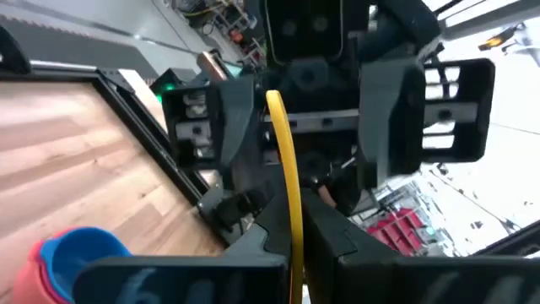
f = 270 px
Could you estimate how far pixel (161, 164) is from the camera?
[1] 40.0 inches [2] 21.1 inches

2

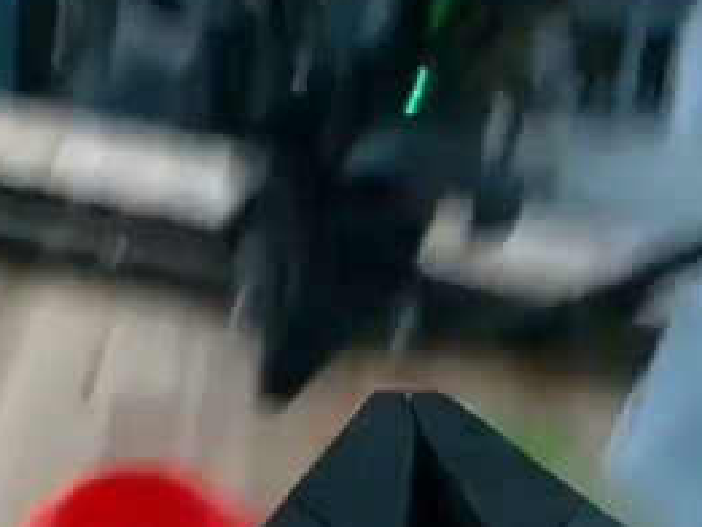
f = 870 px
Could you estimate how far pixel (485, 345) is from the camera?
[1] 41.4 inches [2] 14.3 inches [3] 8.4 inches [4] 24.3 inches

4

